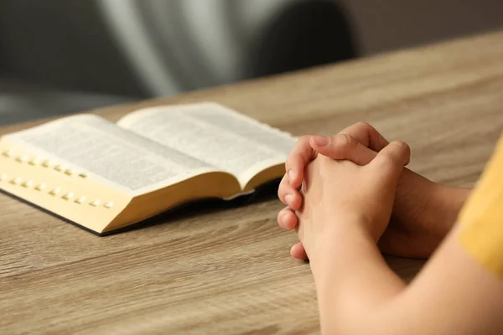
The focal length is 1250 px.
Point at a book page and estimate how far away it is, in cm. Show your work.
Location: (214, 136)
Opposite edges: (125, 116), (287, 153)
Apparent size = sqrt((287 - 125)^2 + (153 - 116)^2) = 166 px
Physical size ≈ 16.5 cm
Distance from the camera = focal length * physical size / apparent size = 1250 * 16.5 / 166 = 124.2 cm
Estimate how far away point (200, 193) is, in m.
1.117
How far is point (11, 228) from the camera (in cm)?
111.7
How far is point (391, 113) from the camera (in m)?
1.386
